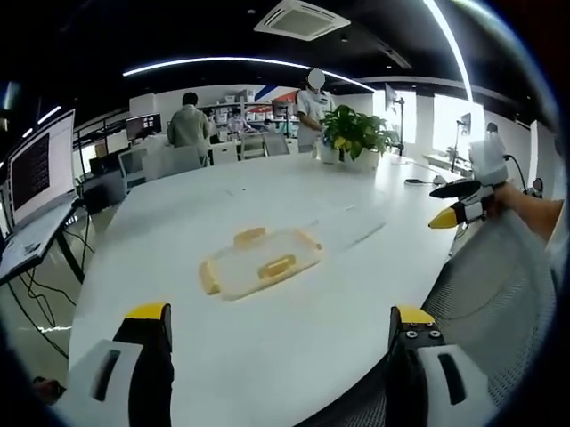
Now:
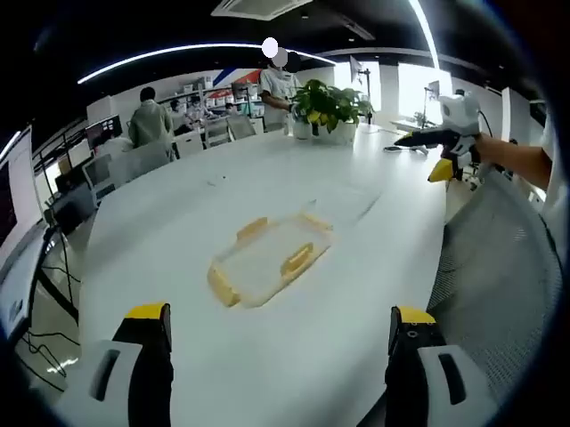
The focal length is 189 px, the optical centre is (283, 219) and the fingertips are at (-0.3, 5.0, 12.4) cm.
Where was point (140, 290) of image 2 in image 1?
[140, 270]
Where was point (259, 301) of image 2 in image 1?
[236, 295]
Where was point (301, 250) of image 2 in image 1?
[281, 259]
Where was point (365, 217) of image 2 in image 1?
[362, 243]
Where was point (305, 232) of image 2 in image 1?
[296, 246]
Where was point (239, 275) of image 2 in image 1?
[226, 272]
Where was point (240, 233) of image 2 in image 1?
[236, 237]
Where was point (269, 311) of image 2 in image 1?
[240, 306]
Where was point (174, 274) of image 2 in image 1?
[173, 262]
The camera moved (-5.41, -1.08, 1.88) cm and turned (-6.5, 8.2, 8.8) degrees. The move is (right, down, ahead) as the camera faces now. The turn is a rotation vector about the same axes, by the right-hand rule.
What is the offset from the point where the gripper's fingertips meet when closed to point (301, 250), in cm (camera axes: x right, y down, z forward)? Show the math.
In image 1: (281, 259)
Lens distortion: small
Without the rotation = (281, 259) rotated by (6.5, -8.2, -8.8) degrees = (259, 239)
Parallax in x = 259 − 301 = -42 px
Pixels from centre = 259 − 283 = -24 px
Depth = (focal length × move right − pixels from centre × move ahead) ÷ parallax = (189 × (-5.41) − (-24) × 1.88) ÷ (-42) = (-1022.49 − (-45.12)) ÷ (-42) = -977.37 ÷ (-42) = 23.3 cm
Right of the camera = (x − centre x) × depth ÷ focal length = (301 − 283) × 23.3 ÷ 189 = 2.2 cm
Down from the camera = (y − centre y) × depth ÷ focal length = (250 − 219) × 23.3 ÷ 189 = 3.8 cm
From the fingertips = (right, down, depth) − fingertips = (2.2, 3.8, 23.3) − (-0.3, 5.0, 12.4) = (2.5, -1.2, 10.9) cm
Between the fingers? no
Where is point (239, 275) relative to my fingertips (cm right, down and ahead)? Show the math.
In image 1: (226, 272)
Lens distortion: small
Without the rotation = (226, 272) rotated by (6.5, -8.2, -8.8) degrees = (205, 262)
Parallax in x = 205 − 239 = -34 px
Pixels from centre = 205 − 283 = -78 px
Depth = (focal length × move right − pixels from centre × move ahead) ÷ parallax = (189 × (-5.41) − (-78) × 1.88) ÷ (-34) = (-1022.49 − (-146.64)) ÷ (-34) = -875.85 ÷ (-34) = 25.8 cm
Right of the camera ≈ -6.2 cm
Down from the camera ≈ 8.1 cm
From the fingertips = (right, down, depth) − fingertips = (-6.2, 8.1, 25.8) − (-0.3, 5.0, 12.4) = (-5.9, 3.1, 13.4) cm
Between the fingers? no
